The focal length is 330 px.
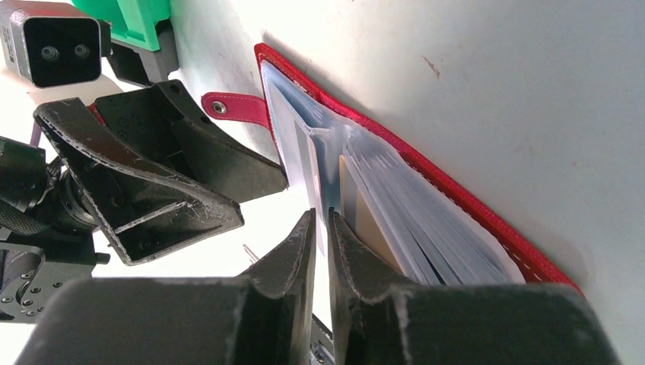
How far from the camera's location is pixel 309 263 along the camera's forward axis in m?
0.090

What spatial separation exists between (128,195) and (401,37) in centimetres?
17.8

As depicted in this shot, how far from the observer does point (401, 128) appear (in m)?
0.099

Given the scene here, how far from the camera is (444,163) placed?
0.090 metres

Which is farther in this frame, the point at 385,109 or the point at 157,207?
the point at 157,207

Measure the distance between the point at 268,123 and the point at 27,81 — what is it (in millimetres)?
144

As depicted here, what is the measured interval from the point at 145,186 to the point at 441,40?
0.564ft

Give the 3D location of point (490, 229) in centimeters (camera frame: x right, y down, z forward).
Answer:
(4.2, 1.2, 8.3)

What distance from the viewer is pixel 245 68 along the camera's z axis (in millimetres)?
205

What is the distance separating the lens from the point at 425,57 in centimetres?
8.0

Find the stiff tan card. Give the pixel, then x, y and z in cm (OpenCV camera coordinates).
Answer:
(363, 217), at (1.4, 1.3, 11.7)

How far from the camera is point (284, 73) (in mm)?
148

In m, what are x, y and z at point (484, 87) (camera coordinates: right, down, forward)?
(0.034, -0.020, 0.070)

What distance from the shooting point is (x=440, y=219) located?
0.093 m

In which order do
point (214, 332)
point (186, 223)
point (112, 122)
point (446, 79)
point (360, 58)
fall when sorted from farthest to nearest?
point (112, 122)
point (186, 223)
point (360, 58)
point (446, 79)
point (214, 332)

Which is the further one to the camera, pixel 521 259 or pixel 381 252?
pixel 381 252

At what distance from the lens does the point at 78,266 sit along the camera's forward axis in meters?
0.263

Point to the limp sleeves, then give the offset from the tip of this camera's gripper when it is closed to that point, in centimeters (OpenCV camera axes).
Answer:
[426, 224], offset (3.1, -0.5, -5.5)
